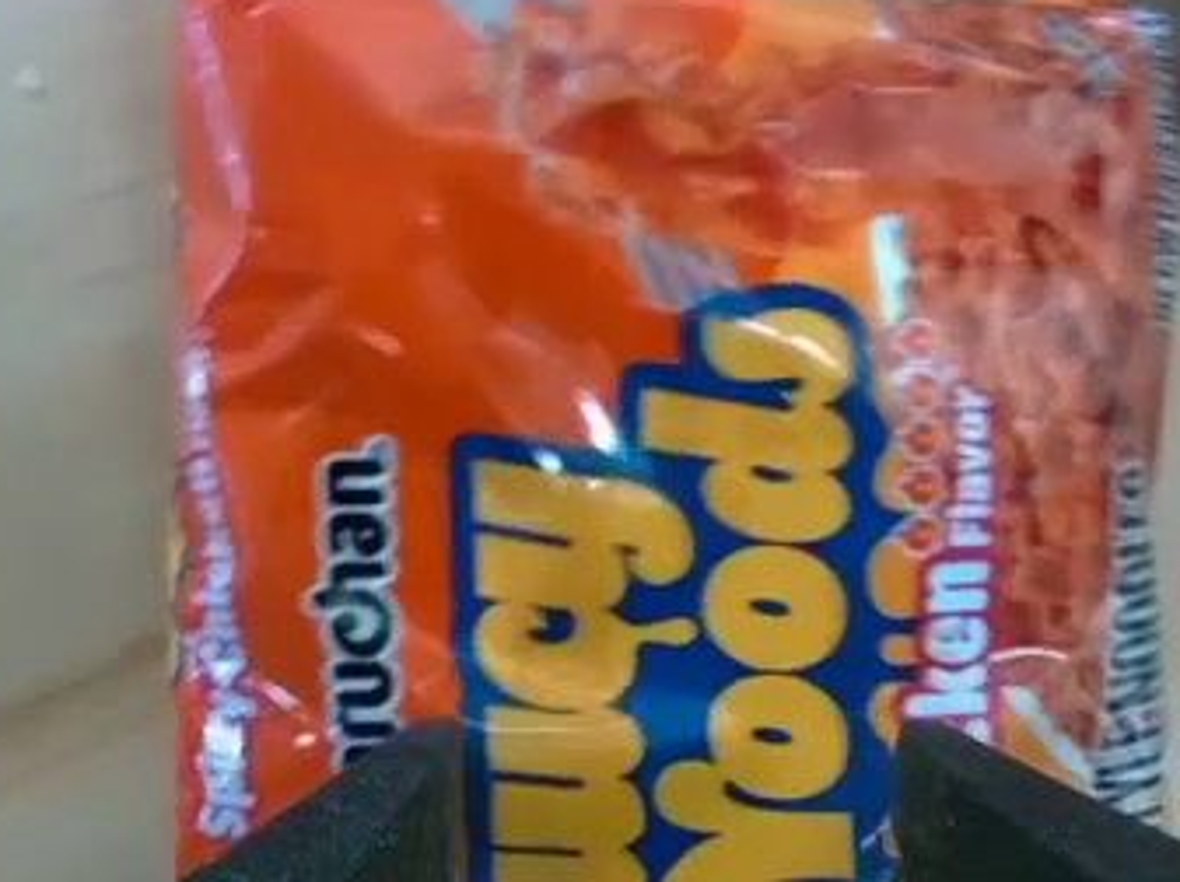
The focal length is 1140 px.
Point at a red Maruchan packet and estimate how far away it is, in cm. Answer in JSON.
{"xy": [681, 260], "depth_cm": 11.1}
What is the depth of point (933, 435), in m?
0.12
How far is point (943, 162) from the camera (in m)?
0.12
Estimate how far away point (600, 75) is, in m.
0.11
